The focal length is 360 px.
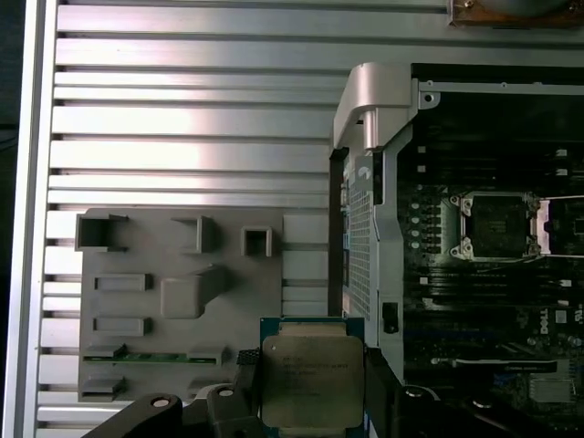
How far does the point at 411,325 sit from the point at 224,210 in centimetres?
23.5

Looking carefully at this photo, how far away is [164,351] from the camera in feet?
1.273

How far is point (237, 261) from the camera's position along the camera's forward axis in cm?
39.5

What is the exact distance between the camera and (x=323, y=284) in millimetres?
400

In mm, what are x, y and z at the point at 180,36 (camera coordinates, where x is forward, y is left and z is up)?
(415, 127, 216)

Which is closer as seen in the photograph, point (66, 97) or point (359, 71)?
point (359, 71)

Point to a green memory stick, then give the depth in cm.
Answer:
(145,357), 37.8 cm

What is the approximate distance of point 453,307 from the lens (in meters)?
0.378

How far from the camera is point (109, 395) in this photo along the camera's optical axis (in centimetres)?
36.6

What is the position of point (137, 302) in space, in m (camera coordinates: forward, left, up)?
(0.390, 0.165, -0.086)

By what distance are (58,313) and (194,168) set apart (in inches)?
8.70

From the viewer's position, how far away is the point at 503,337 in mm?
378

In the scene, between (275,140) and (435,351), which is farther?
(275,140)

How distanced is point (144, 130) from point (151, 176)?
2.12 inches

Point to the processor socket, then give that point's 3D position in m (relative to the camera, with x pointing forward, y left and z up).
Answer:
(498, 224), at (0.382, -0.222, -0.001)

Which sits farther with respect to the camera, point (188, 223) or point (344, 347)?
point (188, 223)

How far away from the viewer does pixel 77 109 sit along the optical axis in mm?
410

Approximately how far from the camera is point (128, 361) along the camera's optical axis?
0.370m

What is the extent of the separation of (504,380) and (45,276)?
506 millimetres
